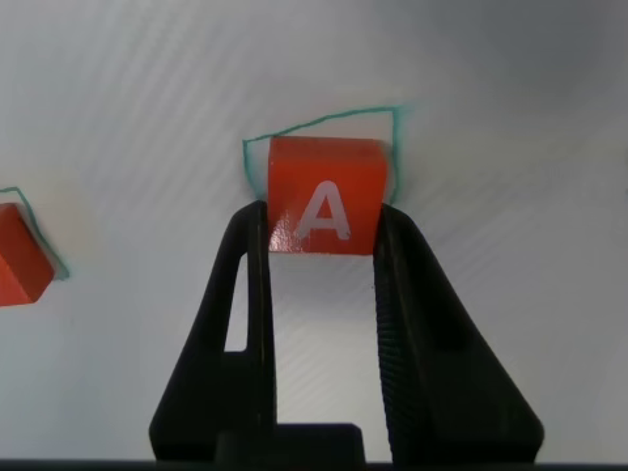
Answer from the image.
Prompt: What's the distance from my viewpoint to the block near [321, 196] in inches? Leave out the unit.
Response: 4.4

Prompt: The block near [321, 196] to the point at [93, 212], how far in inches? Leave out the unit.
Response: 2.8

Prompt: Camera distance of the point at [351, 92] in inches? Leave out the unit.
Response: 4.3

